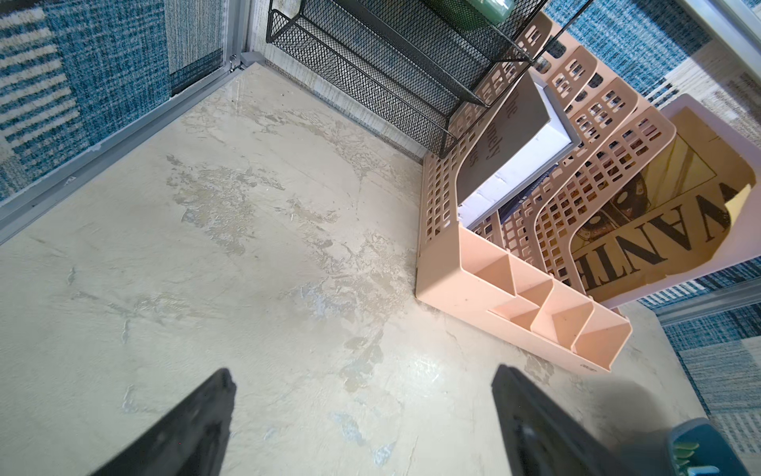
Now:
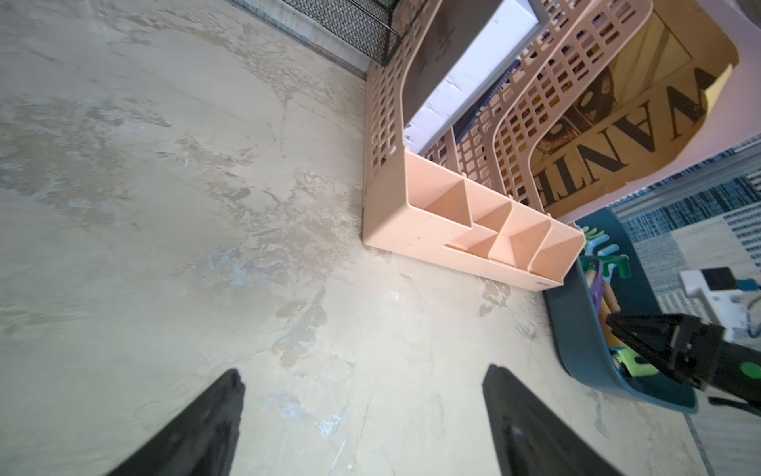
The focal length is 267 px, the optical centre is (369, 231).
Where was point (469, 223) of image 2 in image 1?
[513, 292]
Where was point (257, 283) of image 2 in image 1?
[332, 316]
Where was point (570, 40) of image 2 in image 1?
[605, 148]
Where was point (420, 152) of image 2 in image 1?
[468, 227]
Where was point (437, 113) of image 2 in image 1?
[485, 198]
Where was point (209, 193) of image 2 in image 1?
[305, 241]
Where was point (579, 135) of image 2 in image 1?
[617, 228]
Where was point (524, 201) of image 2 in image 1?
[566, 282]
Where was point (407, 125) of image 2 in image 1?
[459, 205]
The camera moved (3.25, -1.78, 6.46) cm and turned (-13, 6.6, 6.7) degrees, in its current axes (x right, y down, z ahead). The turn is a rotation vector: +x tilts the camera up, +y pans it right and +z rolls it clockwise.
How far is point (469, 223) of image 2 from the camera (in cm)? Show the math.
Same point in image 1: (513, 292)
Lens distortion: small
With the camera's turn undone = (513, 292) rotated by (13, -6.6, -6.7) degrees = (475, 215)
Disparity in y = 215 - 223 = -8 px, too small to triangulate
Depth ≈ 28.0 cm
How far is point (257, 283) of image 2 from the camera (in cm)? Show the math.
Same point in image 1: (332, 316)
Lens distortion: small
With the camera's turn undone = (332, 316) rotated by (13, -6.6, -6.7) degrees = (309, 259)
Disparity in x = 309 - 257 = 52 px
Pixels from centre = 309 - 369 = -60 px
Depth = (focal length × move right - pixels from centre × move ahead) / disparity = (267 × 3.25 - (-60) × 6.46) / 52 = (867.75 - (-387.6)) / 52 = 1255.35 / 52 = 24.1 cm
